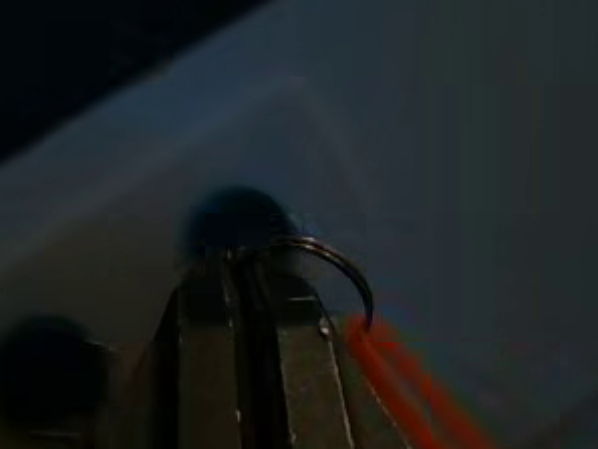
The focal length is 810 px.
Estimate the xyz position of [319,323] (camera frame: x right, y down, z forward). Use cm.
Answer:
(0.2, 1.1, 9.1)

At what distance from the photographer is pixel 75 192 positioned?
135mm

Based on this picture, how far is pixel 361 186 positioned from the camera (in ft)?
0.483

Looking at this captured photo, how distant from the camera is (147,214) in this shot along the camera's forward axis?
137 millimetres

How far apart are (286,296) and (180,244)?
48mm

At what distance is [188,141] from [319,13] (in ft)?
0.112

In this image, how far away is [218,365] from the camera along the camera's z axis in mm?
84

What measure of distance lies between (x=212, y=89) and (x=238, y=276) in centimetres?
5.1

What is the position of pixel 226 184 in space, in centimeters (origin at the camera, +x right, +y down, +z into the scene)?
(-1.3, -0.7, 14.1)

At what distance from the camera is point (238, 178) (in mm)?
142

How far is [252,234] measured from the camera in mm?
141

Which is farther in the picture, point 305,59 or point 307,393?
point 305,59

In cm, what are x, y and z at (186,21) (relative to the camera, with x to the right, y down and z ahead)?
(-2.0, -3.6, 14.2)

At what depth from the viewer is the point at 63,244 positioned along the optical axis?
134 millimetres

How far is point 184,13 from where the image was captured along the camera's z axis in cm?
14.3

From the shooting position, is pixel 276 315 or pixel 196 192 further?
pixel 196 192

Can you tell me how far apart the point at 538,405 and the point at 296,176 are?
0.057 metres

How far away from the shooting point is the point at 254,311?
0.308ft

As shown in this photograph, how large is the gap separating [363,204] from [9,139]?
0.062 meters
